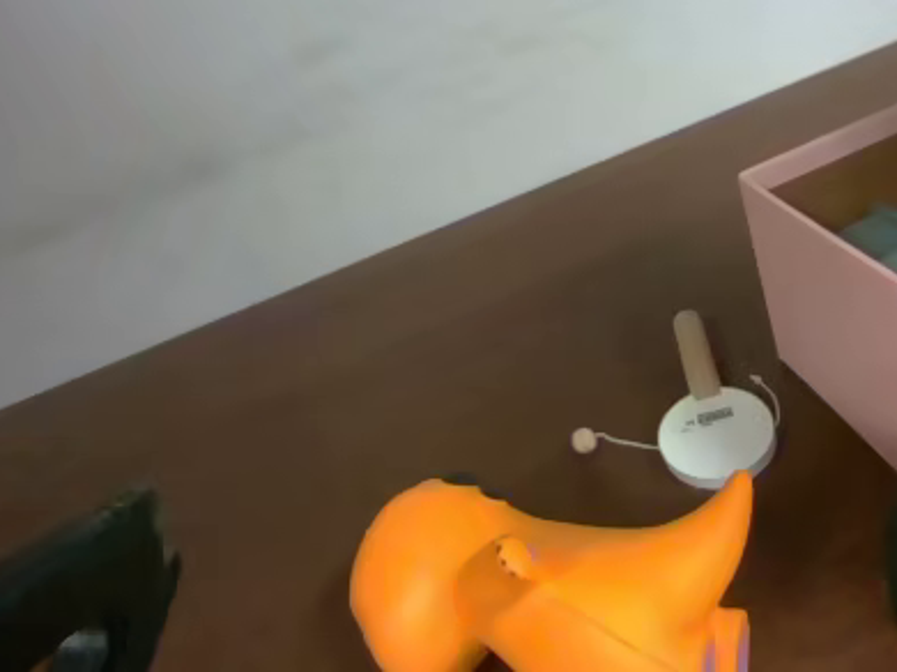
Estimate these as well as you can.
How far laterally do the gripper fingers have to travel to be aligned with the white disc (centimetres)? Format: JSON Use signs: + is right.

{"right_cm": 8.0}

How far in front of the tool tip does the orange toy sit along the approach axis, ignoring sideways offset (centimetres)? Format: JSON

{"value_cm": 8.1}

Question for the scene: gripper goes 10 cm ahead in its facing direction — is the white disc still beyond it? Format: JSON

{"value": true}

Determine the left-right offset of the orange toy from the fingertips. [centimetres] Format: JSON Positive means right.

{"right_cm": 1.4}

